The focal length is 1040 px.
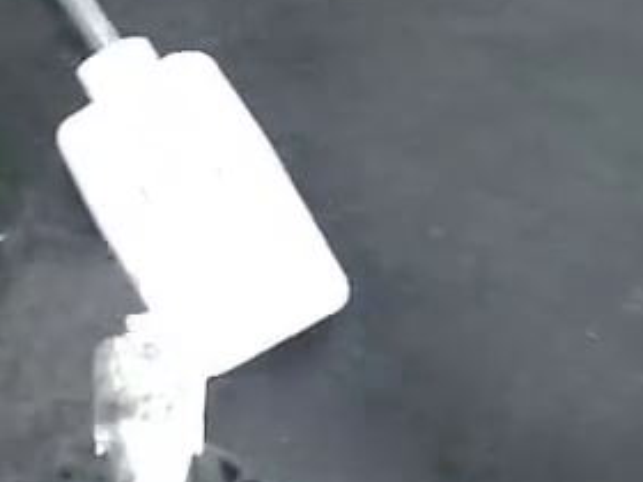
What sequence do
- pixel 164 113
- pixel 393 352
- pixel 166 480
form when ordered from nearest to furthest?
pixel 166 480 → pixel 164 113 → pixel 393 352

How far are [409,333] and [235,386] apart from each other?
0.112 feet

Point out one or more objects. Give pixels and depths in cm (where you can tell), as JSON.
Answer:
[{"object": "white plug", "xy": [148, 402]}, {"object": "white socket block", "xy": [200, 237], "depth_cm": 17.8}]

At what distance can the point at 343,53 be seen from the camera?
0.624 feet

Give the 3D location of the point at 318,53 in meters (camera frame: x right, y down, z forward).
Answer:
(-0.001, -0.033, 0.190)

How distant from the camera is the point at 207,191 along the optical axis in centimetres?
17.8

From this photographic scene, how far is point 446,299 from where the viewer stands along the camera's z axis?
197 mm

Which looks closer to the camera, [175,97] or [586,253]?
[175,97]

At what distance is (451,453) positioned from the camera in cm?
20.1

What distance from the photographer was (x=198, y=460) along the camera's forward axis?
0.421 feet

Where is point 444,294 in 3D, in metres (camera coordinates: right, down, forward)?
(0.023, 0.010, 0.197)

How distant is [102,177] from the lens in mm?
177

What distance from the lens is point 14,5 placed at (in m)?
0.18

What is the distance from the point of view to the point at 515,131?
195 mm

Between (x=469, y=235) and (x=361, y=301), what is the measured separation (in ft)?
0.07

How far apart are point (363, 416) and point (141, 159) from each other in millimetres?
65

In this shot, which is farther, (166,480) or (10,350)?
(10,350)

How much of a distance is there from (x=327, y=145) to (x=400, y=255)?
24 millimetres
